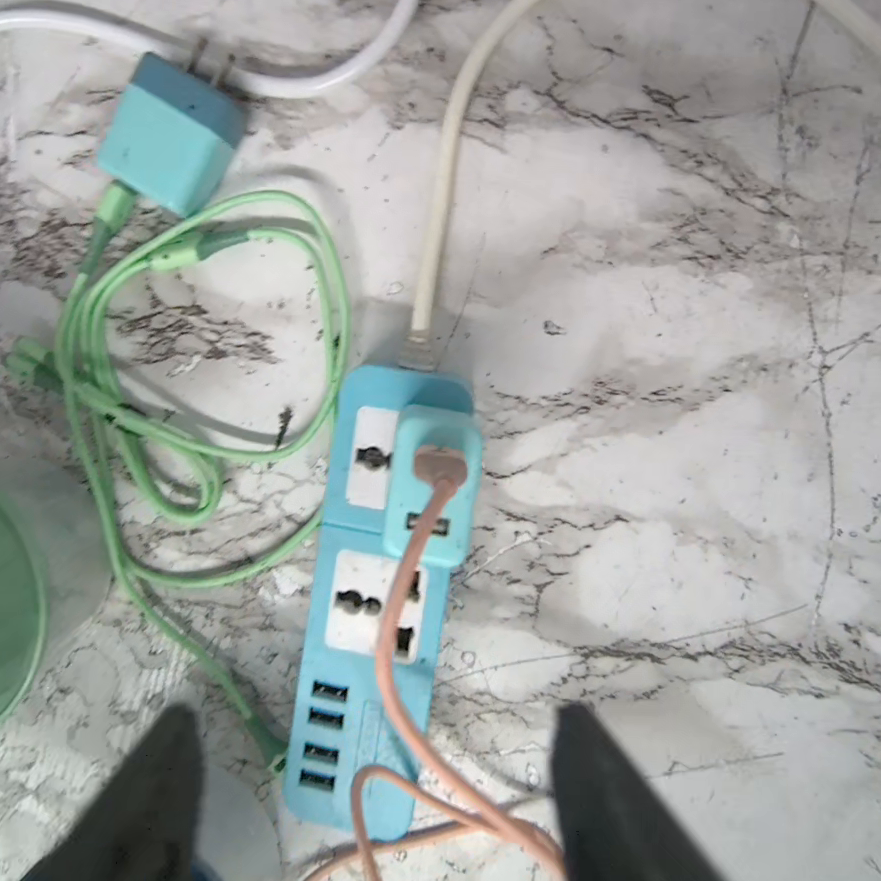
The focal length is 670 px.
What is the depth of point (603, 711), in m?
0.264
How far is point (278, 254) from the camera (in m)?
0.278
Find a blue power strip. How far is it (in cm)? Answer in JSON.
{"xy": [405, 409], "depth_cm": 21.9}
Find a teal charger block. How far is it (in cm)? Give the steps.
Location: (172, 139)
Endpoints: (142, 195), (202, 80)
Span in the image = sqrt((202 - 142)**2 + (195 - 80)**2) = 130 px
Actual span ~ 4.7 cm
Distance = focal length * actual span / span in the image = 670 * 4.7 / 130 = 24.2 cm
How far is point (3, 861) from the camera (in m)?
0.292
